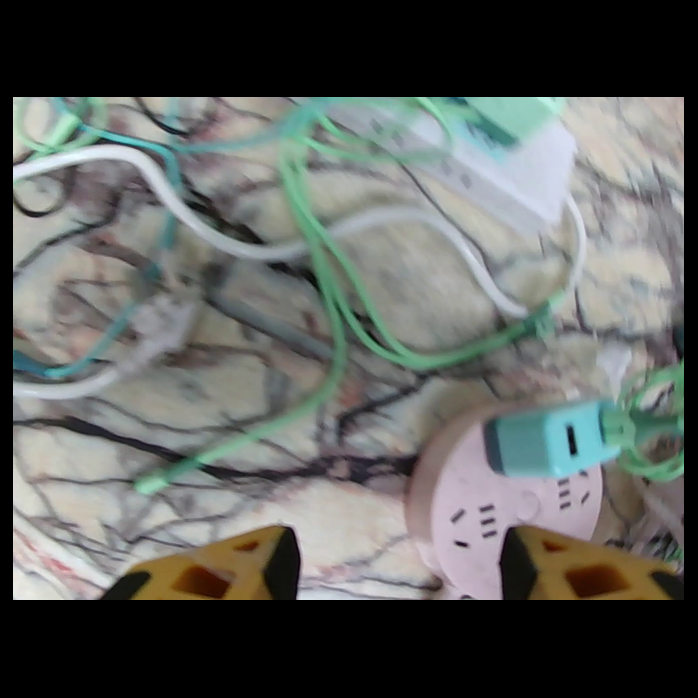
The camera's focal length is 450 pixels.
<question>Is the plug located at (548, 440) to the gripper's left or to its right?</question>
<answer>right</answer>
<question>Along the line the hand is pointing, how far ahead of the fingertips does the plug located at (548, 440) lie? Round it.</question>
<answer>5cm</answer>
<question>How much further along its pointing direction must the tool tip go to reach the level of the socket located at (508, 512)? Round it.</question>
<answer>6cm</answer>
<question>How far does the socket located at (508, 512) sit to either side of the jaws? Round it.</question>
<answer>right 6cm</answer>
